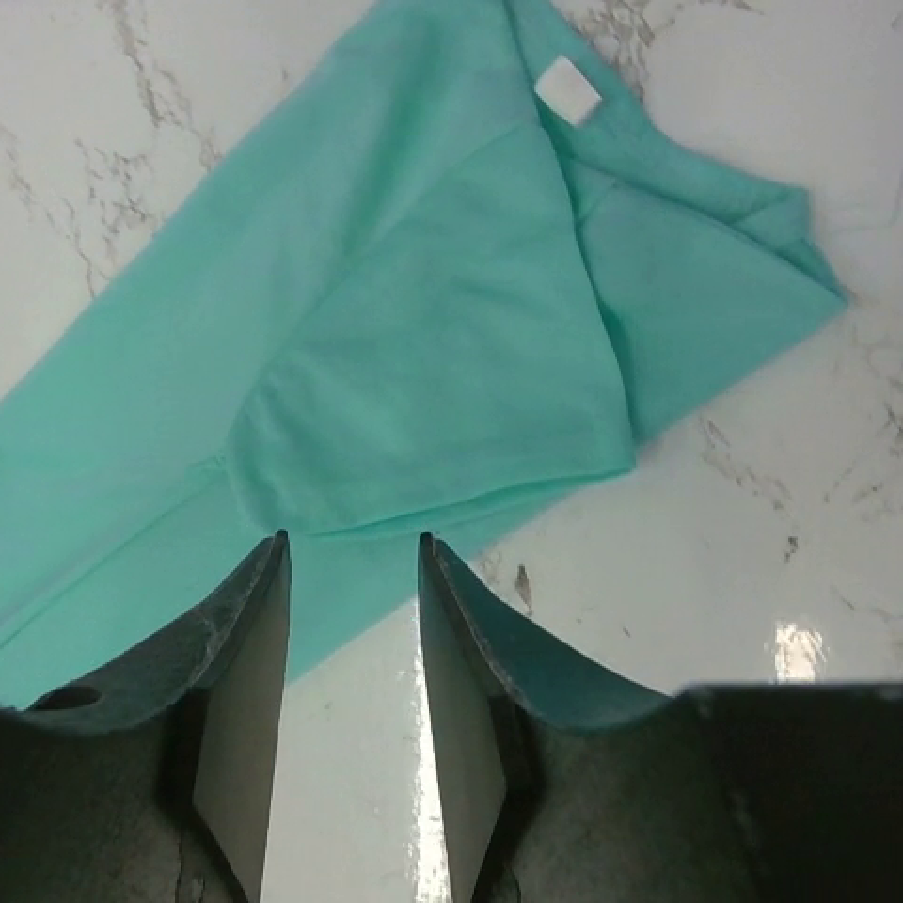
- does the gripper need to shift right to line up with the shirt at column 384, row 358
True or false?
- true
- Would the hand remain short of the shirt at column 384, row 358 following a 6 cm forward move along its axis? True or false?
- true
